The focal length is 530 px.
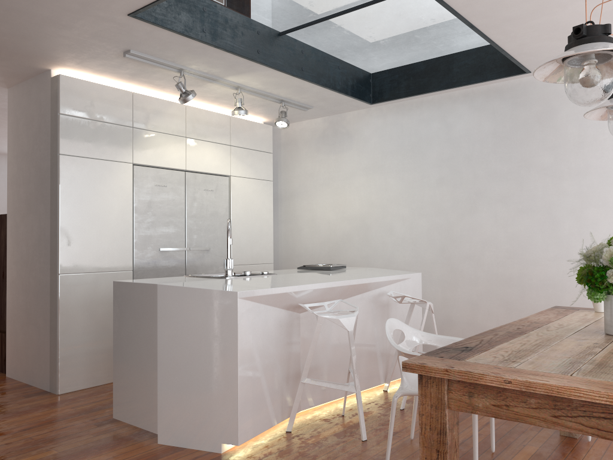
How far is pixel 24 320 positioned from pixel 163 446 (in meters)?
2.13

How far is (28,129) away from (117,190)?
0.88 meters

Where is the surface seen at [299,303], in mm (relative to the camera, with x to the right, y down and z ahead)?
(-45, 445, 3198)

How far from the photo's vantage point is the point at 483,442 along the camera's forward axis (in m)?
2.99

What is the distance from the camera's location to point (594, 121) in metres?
4.13

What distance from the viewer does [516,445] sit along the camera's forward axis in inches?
115

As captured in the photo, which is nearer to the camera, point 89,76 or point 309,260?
point 89,76

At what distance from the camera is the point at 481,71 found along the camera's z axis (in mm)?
4558

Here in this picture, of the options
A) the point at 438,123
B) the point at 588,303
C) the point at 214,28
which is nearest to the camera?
the point at 214,28

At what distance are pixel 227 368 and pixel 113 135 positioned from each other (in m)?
2.47

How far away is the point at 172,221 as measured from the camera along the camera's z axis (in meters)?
4.86

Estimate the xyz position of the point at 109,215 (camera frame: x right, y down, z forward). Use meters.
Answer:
(-1.62, -0.12, 4.36)

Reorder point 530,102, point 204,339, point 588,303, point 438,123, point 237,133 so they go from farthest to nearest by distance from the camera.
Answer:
point 237,133, point 438,123, point 530,102, point 588,303, point 204,339

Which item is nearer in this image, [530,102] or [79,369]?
[79,369]

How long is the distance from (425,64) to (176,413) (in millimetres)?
3673

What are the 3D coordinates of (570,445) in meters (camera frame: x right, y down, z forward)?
(1.45, 1.19, 2.92)

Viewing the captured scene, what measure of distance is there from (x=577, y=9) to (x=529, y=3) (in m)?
0.33

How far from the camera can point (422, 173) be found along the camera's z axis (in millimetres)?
5044

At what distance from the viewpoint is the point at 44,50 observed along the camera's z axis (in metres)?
3.74

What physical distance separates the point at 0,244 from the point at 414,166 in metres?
3.89

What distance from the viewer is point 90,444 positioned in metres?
3.00

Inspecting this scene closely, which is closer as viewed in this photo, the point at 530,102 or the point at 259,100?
the point at 530,102

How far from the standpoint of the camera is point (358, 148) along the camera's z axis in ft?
18.1
